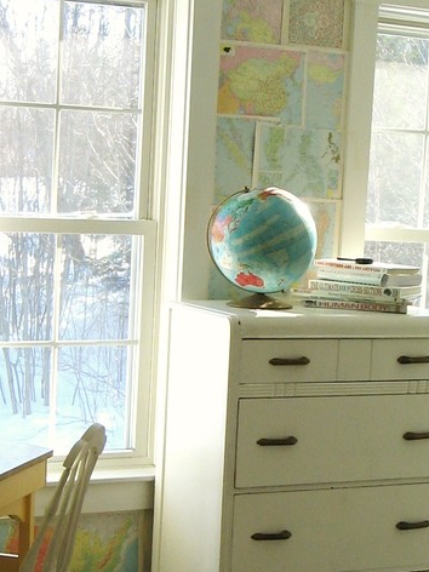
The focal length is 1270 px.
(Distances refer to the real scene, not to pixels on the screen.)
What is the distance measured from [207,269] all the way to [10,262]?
610 mm

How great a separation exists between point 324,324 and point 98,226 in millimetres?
810

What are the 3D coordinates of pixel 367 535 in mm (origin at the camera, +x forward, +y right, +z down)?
(3772, 463, 751)

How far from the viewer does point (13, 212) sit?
3900mm

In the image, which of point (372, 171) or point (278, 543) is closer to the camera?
point (278, 543)

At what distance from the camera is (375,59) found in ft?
13.9

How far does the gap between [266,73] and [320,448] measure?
121 cm

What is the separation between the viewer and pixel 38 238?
3.92m

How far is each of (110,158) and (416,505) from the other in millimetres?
1441

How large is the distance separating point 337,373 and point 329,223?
67cm

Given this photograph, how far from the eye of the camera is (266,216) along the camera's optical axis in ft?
12.2

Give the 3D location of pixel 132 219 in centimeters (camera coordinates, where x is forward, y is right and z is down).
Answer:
(405, -26, -21)

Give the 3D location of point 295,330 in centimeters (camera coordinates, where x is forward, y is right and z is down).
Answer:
(361, 23, 13)

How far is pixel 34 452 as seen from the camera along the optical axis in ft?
10.8

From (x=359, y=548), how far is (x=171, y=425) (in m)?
0.68

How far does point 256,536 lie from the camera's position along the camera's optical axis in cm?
360

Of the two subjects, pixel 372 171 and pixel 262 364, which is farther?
pixel 372 171

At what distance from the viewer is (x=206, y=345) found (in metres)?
3.68

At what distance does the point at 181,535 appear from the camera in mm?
3807

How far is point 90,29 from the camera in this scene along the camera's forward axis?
3.96 m
